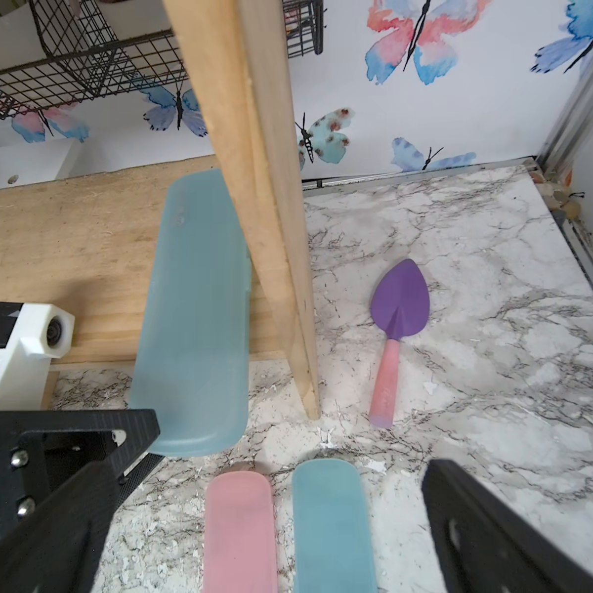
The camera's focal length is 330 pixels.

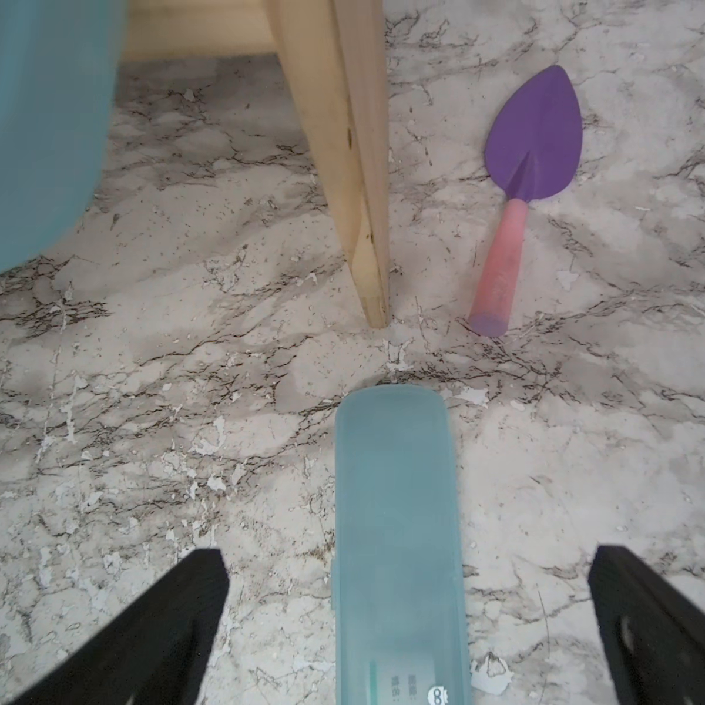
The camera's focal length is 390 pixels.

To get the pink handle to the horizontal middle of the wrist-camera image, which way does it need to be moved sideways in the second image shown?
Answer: left
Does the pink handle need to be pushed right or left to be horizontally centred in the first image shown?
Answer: left
